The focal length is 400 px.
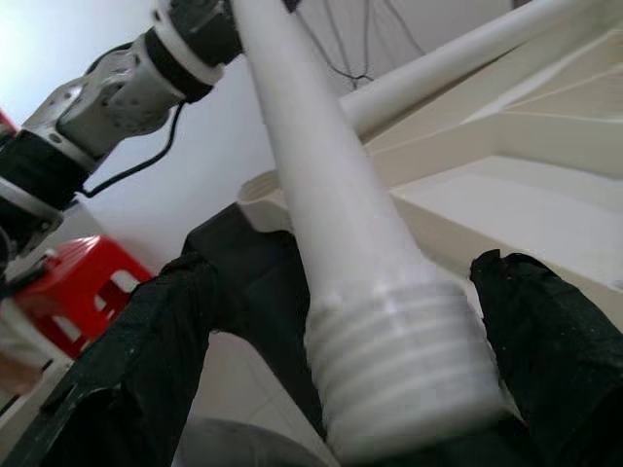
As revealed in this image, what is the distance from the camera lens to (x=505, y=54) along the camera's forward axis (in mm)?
354

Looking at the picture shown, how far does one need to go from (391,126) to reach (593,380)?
0.287 m

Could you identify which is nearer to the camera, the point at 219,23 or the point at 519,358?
the point at 519,358

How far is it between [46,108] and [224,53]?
124 millimetres

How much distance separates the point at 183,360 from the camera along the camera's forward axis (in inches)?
3.11

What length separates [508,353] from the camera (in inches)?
3.12

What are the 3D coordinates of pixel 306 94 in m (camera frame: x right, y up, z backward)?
(-0.002, 0.049, -0.144)

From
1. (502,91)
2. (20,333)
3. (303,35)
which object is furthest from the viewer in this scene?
(20,333)

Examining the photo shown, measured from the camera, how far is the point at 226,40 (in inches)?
9.55

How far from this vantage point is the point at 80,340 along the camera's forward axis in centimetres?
114.7

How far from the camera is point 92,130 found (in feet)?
0.864

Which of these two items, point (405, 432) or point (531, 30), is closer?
point (405, 432)

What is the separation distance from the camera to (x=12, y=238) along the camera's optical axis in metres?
0.266

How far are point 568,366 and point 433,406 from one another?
0.96 inches

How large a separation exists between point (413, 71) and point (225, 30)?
17.0 cm

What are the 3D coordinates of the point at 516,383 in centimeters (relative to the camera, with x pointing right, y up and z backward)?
(3.8, -2.9, -7.5)

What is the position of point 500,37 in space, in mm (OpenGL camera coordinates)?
(165, 168, -347)

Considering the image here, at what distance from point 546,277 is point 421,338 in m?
0.028

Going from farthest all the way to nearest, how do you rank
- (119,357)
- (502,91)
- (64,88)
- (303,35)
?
(502,91) > (64,88) > (303,35) > (119,357)

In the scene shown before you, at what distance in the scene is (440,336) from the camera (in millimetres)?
86

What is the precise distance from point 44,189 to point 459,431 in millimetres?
287

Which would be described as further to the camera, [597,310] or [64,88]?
[64,88]

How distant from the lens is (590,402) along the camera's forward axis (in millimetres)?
61
